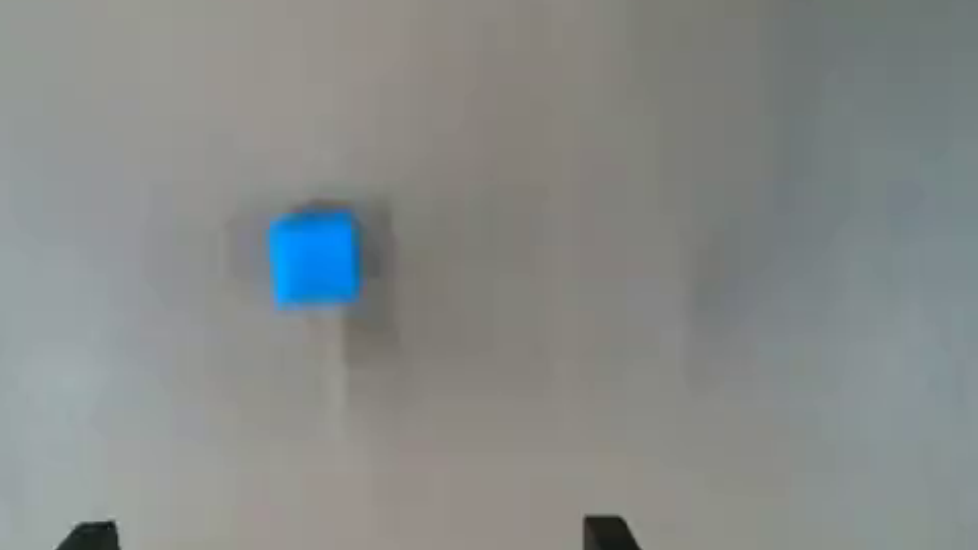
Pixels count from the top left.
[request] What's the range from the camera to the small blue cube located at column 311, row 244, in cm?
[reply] It's roughly 19.6 centimeters from the lens.
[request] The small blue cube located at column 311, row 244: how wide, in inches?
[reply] I'd say 0.9 inches.
